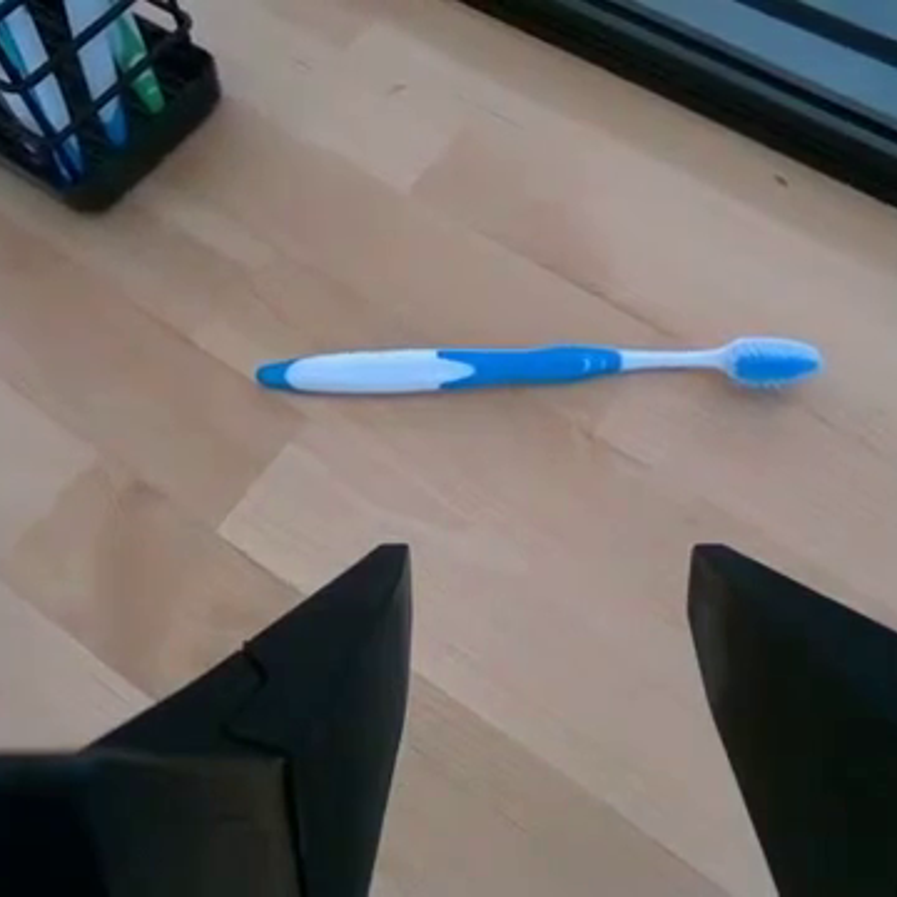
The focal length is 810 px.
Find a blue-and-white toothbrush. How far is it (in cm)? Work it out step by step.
Location: (768, 362)
Opposite edges: (260, 369), (820, 361)
Size in the image = sqrt((820 - 260)^2 + (369 - 361)^2) = 560 px
True size ≈ 18.0 cm
Distance from the camera = focal length * true size / size in the image = 810 * 18.0 / 560 = 26.0 cm
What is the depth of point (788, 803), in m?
0.080
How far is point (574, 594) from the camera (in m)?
0.240
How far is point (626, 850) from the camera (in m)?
0.211
